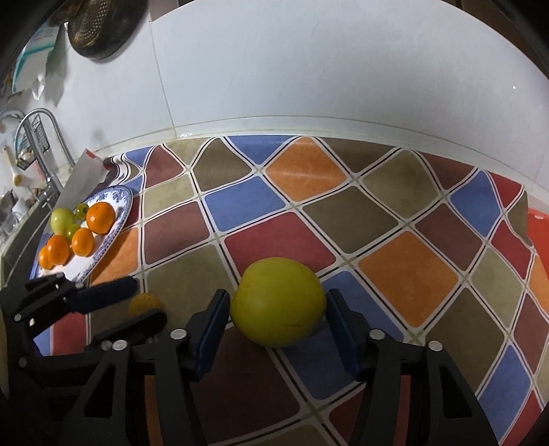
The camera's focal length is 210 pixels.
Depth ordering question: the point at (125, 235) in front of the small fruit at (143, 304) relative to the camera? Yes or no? No.
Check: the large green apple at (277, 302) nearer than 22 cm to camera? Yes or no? Yes.
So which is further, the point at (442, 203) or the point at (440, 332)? Probably the point at (442, 203).
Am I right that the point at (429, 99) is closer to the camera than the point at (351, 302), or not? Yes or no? No.
